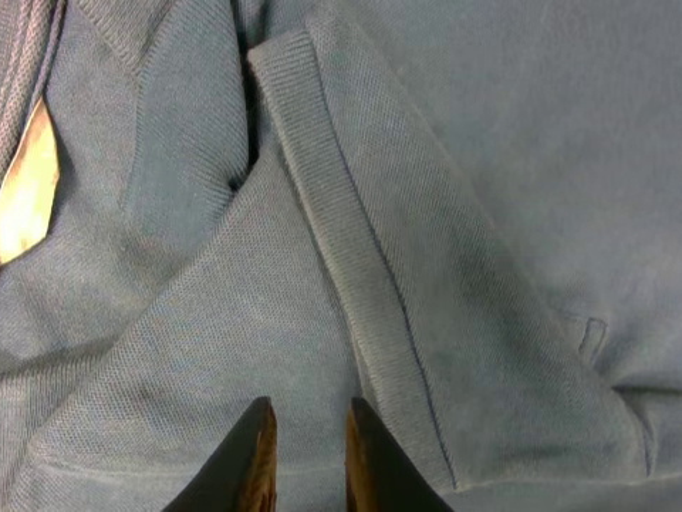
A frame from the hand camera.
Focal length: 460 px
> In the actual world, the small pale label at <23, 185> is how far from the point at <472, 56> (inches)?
6.0 in or so.
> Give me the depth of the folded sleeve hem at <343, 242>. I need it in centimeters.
Maybe 14.9 cm.
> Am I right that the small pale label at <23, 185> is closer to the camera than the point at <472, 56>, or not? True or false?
True.
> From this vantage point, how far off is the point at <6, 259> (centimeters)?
The camera is 13.3 cm from the point at <6, 259>.
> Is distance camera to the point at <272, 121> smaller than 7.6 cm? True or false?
False.
